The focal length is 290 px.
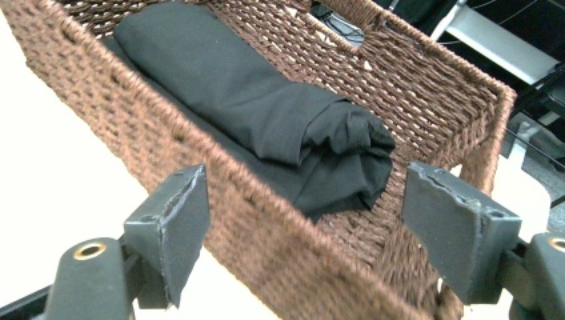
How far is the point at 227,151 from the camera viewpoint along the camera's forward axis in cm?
24.8

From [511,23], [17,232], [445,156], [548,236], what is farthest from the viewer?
[511,23]

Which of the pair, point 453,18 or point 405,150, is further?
point 453,18

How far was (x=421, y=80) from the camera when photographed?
31.1 centimetres

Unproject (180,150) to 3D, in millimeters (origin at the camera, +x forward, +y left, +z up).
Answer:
(167, 59, 6)

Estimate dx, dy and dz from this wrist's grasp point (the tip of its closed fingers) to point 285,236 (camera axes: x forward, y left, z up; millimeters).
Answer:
(32, 7, -32)

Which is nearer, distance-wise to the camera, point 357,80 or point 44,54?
point 44,54

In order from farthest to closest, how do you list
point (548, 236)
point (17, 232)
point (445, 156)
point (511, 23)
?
1. point (511, 23)
2. point (445, 156)
3. point (17, 232)
4. point (548, 236)

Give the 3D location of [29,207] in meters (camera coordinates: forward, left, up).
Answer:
(0.218, 0.191, -0.036)

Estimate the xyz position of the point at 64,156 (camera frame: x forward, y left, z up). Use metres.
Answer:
(0.245, 0.186, 0.003)

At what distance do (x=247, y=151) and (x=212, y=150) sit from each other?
10.1 centimetres

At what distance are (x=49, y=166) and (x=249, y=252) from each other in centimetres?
18.9

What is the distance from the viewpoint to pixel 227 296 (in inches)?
8.69

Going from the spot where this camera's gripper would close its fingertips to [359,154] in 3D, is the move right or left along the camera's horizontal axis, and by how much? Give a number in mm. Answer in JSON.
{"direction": "right", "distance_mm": 55}

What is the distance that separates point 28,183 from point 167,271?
0.24 metres

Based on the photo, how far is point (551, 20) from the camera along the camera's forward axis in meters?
1.44

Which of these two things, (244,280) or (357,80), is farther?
(357,80)

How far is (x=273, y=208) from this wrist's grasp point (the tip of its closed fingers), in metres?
0.03

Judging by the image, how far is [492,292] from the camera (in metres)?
0.07

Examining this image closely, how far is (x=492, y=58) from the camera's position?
159.2 centimetres

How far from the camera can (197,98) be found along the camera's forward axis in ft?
0.84

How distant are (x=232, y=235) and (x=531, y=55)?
77.12 inches

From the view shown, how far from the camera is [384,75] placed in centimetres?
33.3

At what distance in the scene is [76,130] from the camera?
262mm

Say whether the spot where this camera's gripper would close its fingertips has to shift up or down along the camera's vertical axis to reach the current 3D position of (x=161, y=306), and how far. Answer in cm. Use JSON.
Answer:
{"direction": "down", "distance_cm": 2.8}

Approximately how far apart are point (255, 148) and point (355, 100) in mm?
190

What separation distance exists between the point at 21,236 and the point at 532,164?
6.811 ft
